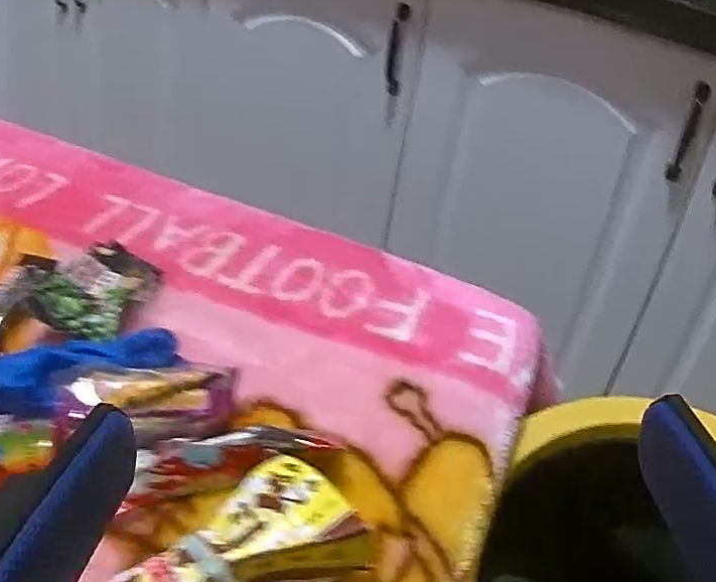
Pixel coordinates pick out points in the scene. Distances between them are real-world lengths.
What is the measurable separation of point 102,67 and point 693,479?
1270mm

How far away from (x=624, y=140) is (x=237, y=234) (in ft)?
1.693

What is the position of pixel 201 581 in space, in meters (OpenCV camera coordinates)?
(-0.049, 0.091, 0.175)

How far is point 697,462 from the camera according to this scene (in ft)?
0.287

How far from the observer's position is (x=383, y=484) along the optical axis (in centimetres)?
25.0

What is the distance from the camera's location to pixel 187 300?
0.335 meters

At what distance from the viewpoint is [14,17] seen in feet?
3.953

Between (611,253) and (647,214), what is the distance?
73mm

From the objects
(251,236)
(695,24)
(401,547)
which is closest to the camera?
(401,547)

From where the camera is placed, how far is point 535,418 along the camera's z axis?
0.359 metres

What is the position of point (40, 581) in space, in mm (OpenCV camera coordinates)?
(-46, 43, 74)

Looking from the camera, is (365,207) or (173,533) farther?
(365,207)

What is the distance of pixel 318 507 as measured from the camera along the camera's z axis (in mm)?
203

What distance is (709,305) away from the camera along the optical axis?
0.720m

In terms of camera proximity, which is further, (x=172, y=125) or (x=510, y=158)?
(x=172, y=125)

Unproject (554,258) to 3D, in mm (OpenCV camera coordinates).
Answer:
(266, -42, 812)

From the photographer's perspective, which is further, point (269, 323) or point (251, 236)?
point (251, 236)

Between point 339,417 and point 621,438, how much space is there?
20.7 cm

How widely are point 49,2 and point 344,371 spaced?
4.060 ft

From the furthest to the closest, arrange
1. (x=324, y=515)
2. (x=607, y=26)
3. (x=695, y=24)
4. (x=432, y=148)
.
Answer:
(x=432, y=148), (x=607, y=26), (x=695, y=24), (x=324, y=515)

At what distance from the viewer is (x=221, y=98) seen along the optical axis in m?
0.989

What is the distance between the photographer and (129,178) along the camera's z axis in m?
0.444

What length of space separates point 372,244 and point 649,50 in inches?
19.96
